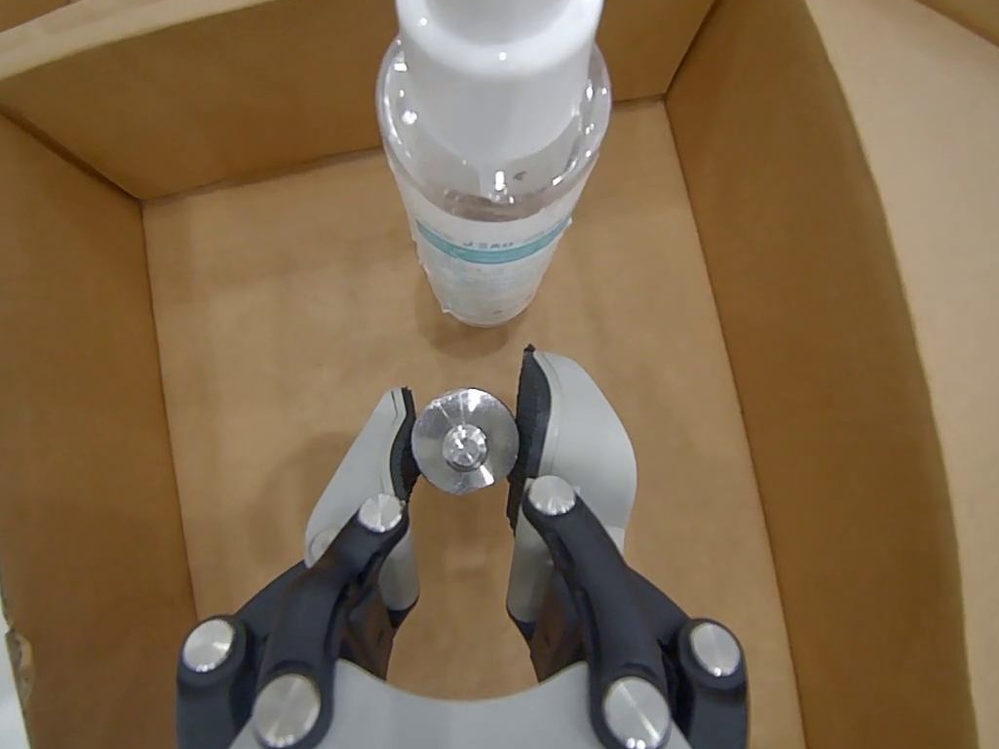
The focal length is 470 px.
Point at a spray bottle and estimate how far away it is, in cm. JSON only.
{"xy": [492, 82], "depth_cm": 5.7}
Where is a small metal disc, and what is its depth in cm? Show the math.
Position in the image: (466, 440)
Edges: (449, 392), (480, 488)
Apparent size = sqrt((480 - 449)^2 + (488 - 392)^2) = 101 px
Physical size ≈ 2.3 cm
Distance from the camera = focal length * physical size / apparent size = 470 * 2.3 / 101 = 10.7 cm
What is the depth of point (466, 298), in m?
0.132
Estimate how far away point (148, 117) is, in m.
0.135
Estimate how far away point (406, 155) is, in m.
0.077
